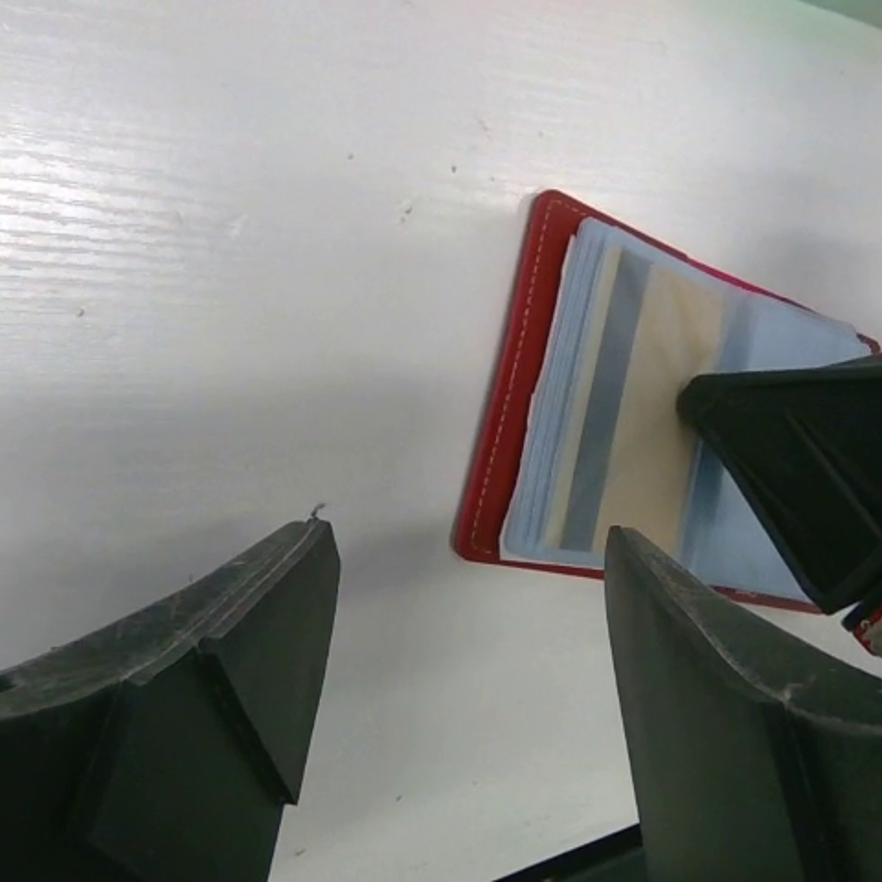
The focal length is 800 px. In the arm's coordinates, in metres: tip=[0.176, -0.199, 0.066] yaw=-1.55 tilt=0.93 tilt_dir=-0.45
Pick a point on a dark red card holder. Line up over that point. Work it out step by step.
Dark red card holder: pixel (559, 212)
Where the gripper would land: (353, 496)
Offset right in the image ≈ 0.060 m
Offset up in the image ≈ 0.076 m
Image right, in the arm's axes = (cos(yaw), sin(yaw)) = (cos(-1.55), sin(-1.55)) = (0.021, -1.000)
Image up, in the arm's axes = (-sin(yaw), cos(yaw)) = (1.000, 0.021)
Move = offset right × image right + offset up × image up = 0.060 × (0.021, -1.000) + 0.076 × (1.000, 0.021) = (0.077, -0.058) m
Target = tip + move = (0.176, -0.199) + (0.077, -0.058) = (0.253, -0.257) m
Length of the move = √(0.077² + (-0.058)²) = 0.096 m
Lined up before the move (within 0.02 m)? 0.096 ≥ 0.02, so no
